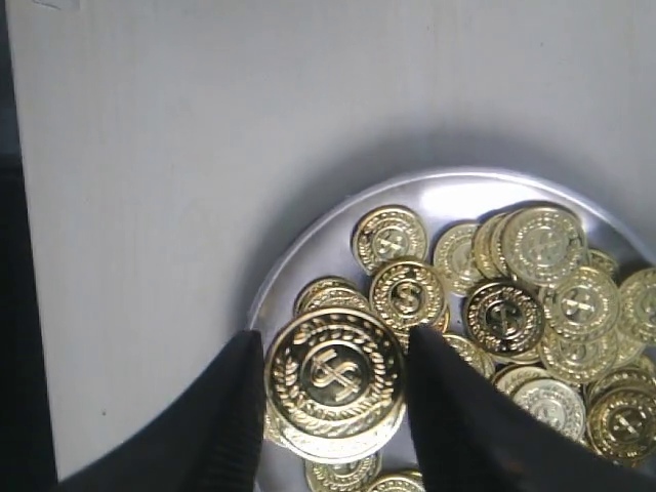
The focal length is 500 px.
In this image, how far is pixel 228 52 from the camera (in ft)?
0.768

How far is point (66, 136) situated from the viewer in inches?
9.21

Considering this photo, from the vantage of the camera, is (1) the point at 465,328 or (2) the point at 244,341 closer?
(2) the point at 244,341

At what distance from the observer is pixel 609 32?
23.6cm

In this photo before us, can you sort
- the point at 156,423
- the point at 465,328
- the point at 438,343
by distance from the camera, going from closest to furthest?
the point at 156,423 → the point at 438,343 → the point at 465,328

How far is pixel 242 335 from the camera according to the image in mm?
114

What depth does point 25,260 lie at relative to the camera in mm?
234

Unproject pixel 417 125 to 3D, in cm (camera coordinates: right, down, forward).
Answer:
(4.3, -4.7, 23.6)

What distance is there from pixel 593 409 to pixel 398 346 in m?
0.155

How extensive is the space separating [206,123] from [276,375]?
5.88 inches

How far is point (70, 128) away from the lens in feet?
0.768

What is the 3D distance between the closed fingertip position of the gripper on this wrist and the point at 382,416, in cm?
1.7

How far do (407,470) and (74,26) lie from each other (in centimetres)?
25.3

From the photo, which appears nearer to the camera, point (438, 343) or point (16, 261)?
point (438, 343)

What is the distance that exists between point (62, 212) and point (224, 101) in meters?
0.090

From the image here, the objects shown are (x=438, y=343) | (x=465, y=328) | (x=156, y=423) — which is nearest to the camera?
(x=156, y=423)

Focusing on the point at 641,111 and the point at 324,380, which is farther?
the point at 641,111

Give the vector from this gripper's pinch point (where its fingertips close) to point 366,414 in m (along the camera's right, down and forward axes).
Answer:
(0.008, 0.011, 0.000)

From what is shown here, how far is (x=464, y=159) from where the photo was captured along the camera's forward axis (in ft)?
0.773

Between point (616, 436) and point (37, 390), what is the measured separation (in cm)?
26.0

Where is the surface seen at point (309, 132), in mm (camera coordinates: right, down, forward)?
(-8, -43, 235)

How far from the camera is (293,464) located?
231mm

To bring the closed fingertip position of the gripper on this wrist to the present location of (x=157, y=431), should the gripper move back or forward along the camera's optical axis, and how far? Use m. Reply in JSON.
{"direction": "back", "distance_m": 0.042}

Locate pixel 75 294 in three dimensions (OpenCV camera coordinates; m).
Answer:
(-0.115, 0.031, 0.234)

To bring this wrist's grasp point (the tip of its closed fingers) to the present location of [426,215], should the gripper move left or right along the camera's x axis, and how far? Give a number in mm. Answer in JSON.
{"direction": "right", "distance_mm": 44}

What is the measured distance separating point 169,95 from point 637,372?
0.797ft

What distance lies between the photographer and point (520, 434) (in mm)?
73
